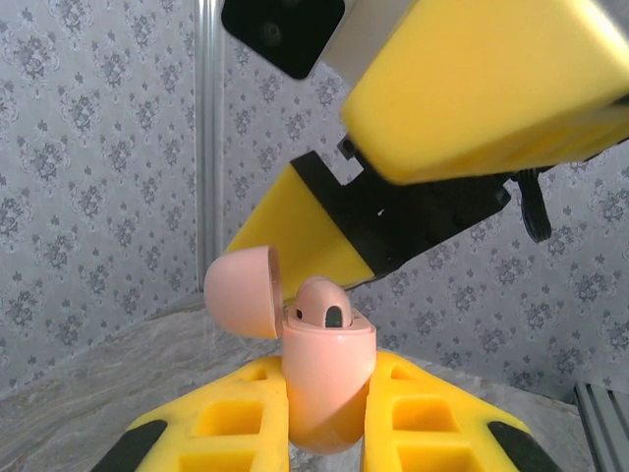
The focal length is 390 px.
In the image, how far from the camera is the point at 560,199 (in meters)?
0.576

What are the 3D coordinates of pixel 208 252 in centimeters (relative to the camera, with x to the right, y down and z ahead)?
(-24.3, 3.4, 85.0)

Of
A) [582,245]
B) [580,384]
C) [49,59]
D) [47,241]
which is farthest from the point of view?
[580,384]

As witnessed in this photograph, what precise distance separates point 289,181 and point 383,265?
0.052 metres

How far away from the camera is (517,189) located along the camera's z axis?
0.593 m

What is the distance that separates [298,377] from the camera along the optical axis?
0.248ft

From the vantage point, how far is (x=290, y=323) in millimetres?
81

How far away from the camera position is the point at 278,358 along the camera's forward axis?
85mm

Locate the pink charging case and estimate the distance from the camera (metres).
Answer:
(324, 378), 0.074 metres

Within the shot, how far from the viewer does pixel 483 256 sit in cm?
64.0

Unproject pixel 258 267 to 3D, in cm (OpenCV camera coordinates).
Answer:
(-1.2, 0.6, 7.8)

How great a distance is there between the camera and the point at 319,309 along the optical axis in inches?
3.12

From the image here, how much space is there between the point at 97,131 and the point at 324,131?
36.8cm

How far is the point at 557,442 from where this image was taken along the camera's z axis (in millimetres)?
497

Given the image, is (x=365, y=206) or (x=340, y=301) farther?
(x=365, y=206)

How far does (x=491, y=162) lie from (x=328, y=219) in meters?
0.095

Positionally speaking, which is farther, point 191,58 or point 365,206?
point 191,58

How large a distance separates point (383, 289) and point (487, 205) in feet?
1.990
